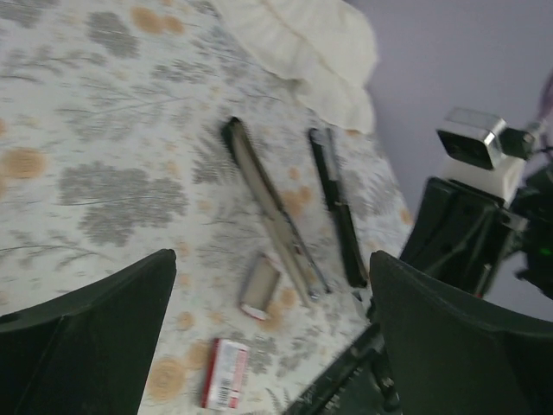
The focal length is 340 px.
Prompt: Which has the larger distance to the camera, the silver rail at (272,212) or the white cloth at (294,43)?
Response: The white cloth.

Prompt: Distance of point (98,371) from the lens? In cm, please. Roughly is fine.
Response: ~9 cm.

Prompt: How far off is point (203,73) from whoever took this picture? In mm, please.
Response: ~472 mm.

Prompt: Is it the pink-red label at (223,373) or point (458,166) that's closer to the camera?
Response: Point (458,166).

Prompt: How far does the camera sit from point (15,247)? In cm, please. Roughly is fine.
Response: ~28 cm.

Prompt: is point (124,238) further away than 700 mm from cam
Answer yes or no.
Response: No.

